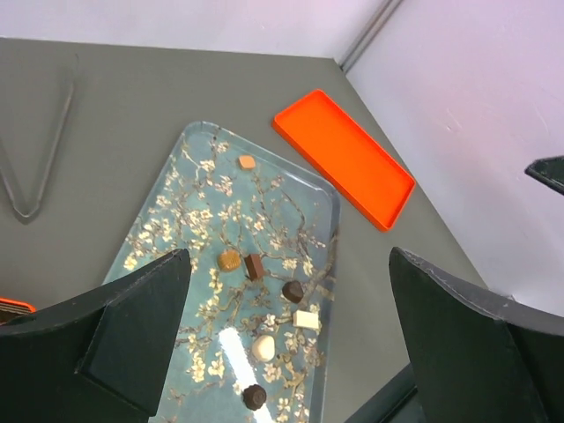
Would the surface at x=151, y=266 be more than 0.07 m from the camera in this shot? Write 1 for yes and 0 for no.
1

How far is the surface at x=21, y=269 from me, looking through this camera in m? Tell me briefly.
The surface at x=21, y=269 sits about 0.375 m away.

depth of the surface at x=155, y=377
Answer in m. Tell me briefly.
That's 0.113 m.

please estimate depth for the surface at x=238, y=156
Answer in m. Tell me briefly.
Roughly 0.600 m.

Which of the surface at x=480, y=331 and the surface at x=94, y=123 is at the greater distance from the camera? Tell me briefly.
The surface at x=94, y=123 is more distant.

depth from camera for the surface at x=42, y=158
Answer in m. Tell me briefly.
Estimated at 0.444 m.

